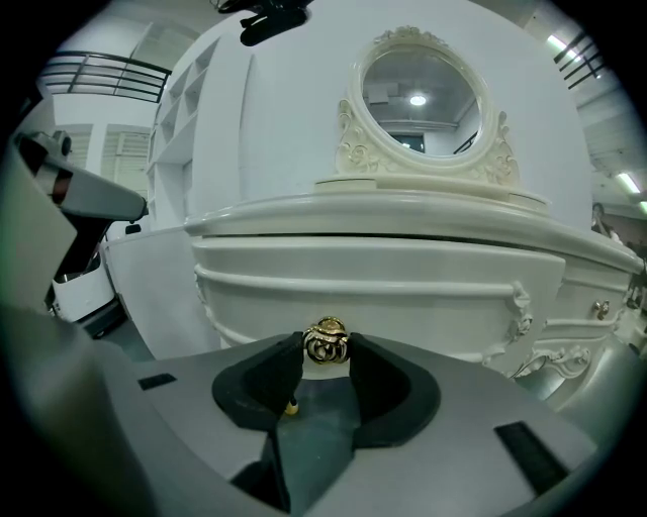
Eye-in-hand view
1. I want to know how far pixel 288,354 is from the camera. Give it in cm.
It's about 7.8 centimeters away.
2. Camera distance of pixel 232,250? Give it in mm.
Its depth is about 110 millimeters.
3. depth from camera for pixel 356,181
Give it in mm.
About 361 millimeters.
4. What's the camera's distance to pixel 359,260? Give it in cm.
Maybe 9.8 centimeters.
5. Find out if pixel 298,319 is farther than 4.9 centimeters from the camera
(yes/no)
Yes.
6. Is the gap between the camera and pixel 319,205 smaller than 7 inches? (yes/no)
Yes.
